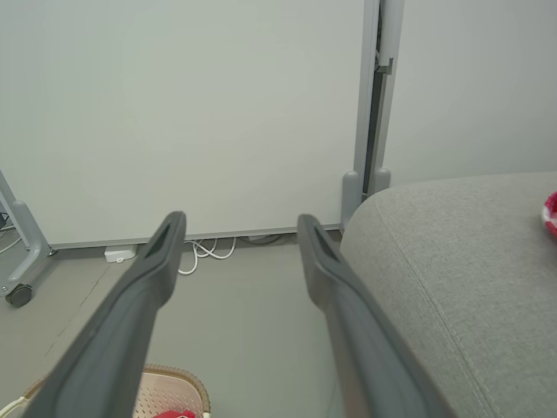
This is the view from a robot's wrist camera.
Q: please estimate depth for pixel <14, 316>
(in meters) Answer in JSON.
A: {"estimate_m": 0.673}
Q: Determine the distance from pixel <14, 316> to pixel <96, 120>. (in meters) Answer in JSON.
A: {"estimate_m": 0.581}
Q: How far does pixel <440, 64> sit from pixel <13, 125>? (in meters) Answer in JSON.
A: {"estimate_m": 1.026}
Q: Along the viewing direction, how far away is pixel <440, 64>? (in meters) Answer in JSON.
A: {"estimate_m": 0.640}
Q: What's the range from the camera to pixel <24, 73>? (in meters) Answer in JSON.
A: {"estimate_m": 0.572}
